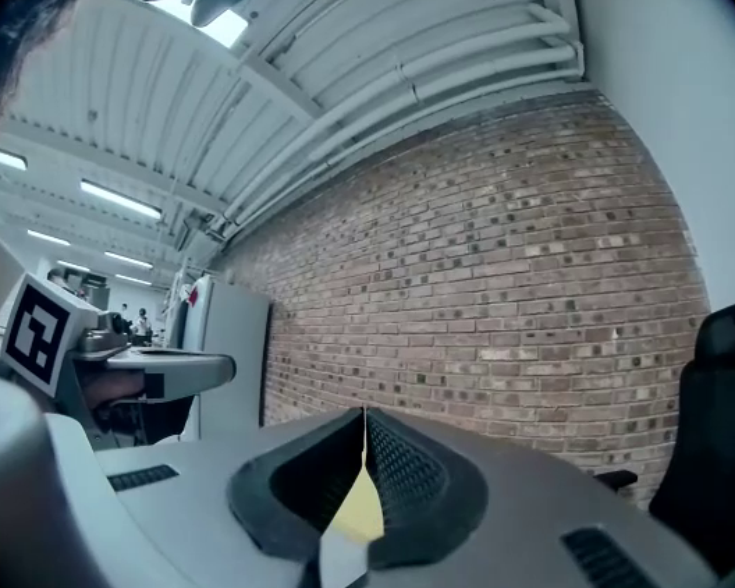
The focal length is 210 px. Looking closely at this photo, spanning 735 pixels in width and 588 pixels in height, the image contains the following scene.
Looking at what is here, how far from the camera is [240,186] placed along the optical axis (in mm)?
2273

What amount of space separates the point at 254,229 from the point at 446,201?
2.549 meters

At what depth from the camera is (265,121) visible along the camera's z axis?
4.934 ft

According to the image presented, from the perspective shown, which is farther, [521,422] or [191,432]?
[191,432]

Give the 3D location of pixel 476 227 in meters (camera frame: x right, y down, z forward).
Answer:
(0.526, -0.322, 0.931)

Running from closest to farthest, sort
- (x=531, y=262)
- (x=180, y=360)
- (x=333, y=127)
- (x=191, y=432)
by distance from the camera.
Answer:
(x=180, y=360)
(x=531, y=262)
(x=191, y=432)
(x=333, y=127)

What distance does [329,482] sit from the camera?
0.075m

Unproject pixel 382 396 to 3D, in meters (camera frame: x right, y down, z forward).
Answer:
(0.075, 0.521, 1.002)

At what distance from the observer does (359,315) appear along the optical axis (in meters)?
1.209

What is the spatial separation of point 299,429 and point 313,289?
1482mm

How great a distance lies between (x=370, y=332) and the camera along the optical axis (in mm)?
1139

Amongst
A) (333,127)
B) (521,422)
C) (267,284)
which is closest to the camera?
(521,422)

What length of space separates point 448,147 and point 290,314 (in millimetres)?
1639

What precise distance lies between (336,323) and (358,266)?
1.265ft

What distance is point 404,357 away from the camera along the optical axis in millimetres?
990

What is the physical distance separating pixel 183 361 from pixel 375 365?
1.010 meters

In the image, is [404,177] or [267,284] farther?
[267,284]

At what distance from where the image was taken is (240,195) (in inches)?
76.44

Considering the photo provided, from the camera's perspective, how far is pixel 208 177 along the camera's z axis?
6.792 feet

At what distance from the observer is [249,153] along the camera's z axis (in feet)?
6.002

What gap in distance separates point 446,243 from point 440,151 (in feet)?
2.205

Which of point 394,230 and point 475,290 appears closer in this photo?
point 475,290

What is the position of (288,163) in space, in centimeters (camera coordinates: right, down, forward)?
(-70.9, -118.8, 168.3)
